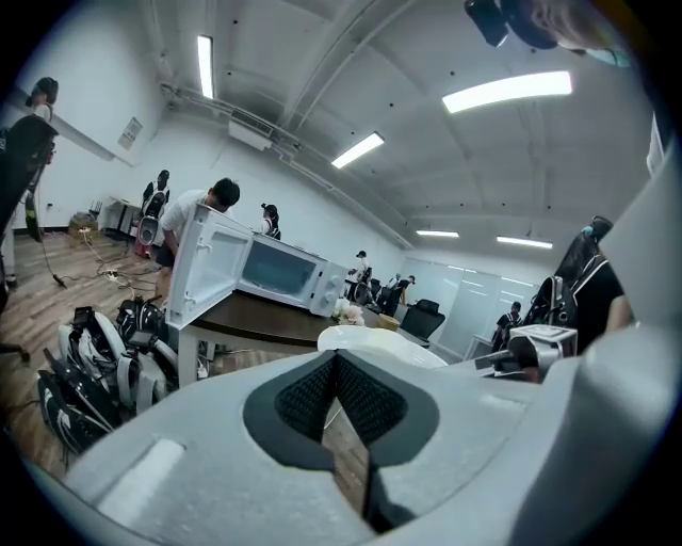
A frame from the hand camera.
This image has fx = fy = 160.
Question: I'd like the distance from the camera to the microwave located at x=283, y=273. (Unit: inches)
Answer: About 26.6 in.

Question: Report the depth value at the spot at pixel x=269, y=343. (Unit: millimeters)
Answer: About 420 mm.

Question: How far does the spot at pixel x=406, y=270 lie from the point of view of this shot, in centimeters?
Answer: About 539.7 cm.

